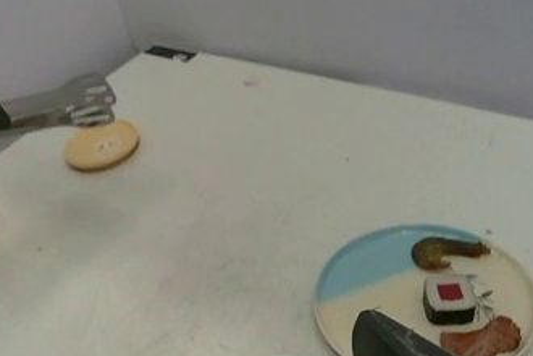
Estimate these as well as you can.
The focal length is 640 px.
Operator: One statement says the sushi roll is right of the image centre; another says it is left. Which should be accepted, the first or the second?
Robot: the first
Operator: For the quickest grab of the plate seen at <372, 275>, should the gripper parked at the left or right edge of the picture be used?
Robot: right
